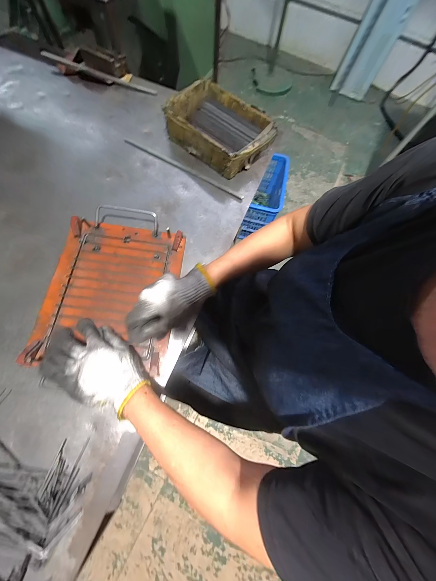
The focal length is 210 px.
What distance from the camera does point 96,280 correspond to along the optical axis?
0.430 m

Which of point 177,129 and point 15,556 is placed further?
point 177,129

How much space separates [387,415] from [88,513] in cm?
45.4

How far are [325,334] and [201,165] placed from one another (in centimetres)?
52.9

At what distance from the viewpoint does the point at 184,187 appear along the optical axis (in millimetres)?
536

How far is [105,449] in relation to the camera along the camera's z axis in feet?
1.173

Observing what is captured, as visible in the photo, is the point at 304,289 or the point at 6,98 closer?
the point at 304,289

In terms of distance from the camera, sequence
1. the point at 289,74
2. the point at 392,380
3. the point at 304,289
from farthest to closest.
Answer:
the point at 289,74, the point at 304,289, the point at 392,380

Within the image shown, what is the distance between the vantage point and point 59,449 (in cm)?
34.6

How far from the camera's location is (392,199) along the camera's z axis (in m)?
0.208

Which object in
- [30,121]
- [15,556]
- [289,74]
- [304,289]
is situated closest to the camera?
[304,289]

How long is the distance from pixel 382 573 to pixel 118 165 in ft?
2.445

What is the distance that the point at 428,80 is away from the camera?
1.729m

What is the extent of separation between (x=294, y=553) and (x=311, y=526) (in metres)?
0.030

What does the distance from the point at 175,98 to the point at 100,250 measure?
0.432 meters

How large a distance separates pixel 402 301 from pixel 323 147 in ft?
6.453

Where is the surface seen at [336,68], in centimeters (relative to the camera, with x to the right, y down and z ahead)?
(93.8, -176.0, 166.8)

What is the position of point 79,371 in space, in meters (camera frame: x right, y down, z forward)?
(-0.214, 0.125, 0.325)

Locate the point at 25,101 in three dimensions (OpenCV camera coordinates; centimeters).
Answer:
(-52.6, -51.6, 57.4)

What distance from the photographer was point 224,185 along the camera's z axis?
54.7 centimetres

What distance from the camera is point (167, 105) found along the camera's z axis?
0.520m

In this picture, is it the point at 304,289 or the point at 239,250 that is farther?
the point at 239,250

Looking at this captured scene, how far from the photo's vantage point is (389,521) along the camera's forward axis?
0.144 metres
